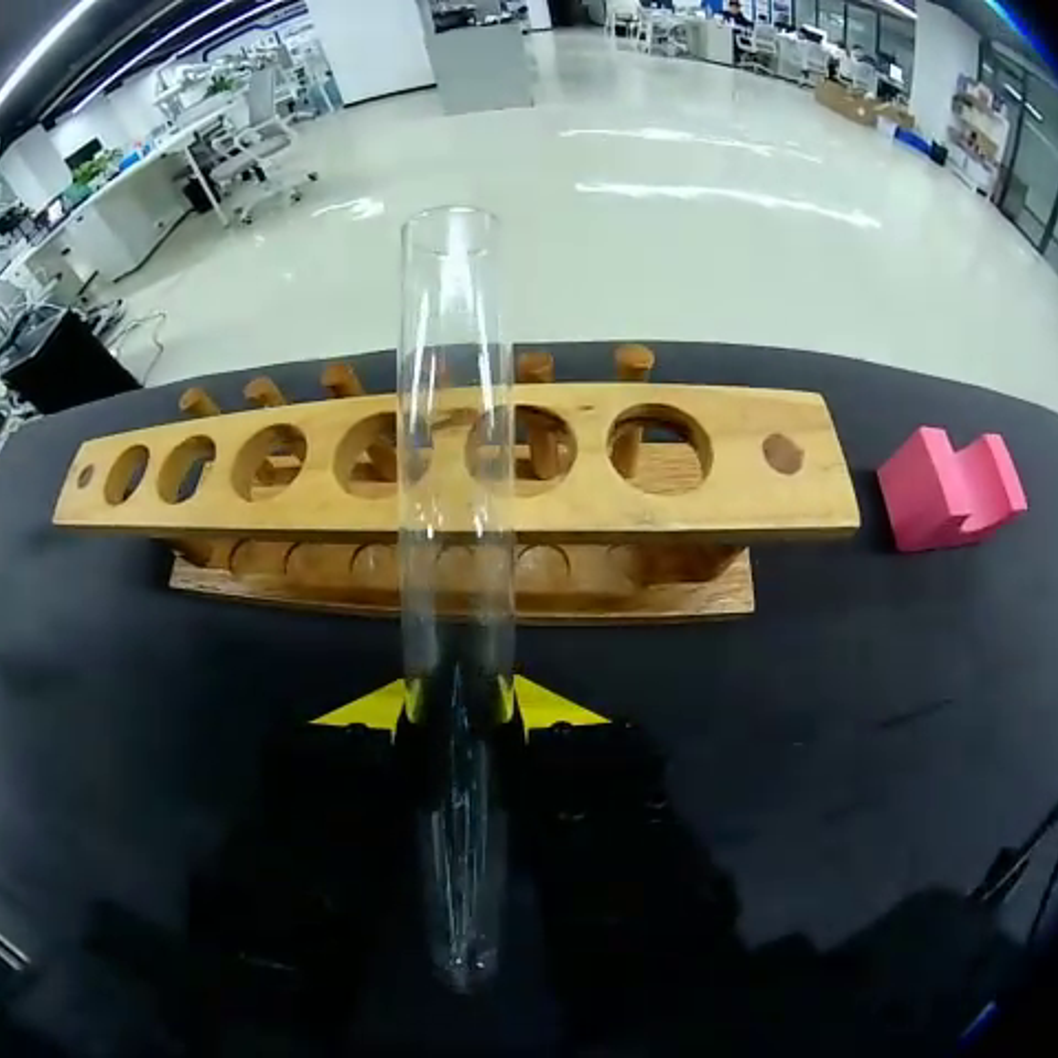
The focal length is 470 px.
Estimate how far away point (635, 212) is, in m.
1.58
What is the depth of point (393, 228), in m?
1.76
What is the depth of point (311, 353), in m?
1.44
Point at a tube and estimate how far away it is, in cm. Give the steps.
Position in the image: (455, 358)
Opposite edges: (401, 600), (511, 599)
Size in pixels = sqrt((511 - 401)**2 + (600 - 599)**2) = 110 px
Real size ~ 2.1 cm
Depth = focal length * real size / size in pixels = 470 * 2.1 / 110 = 9.0 cm
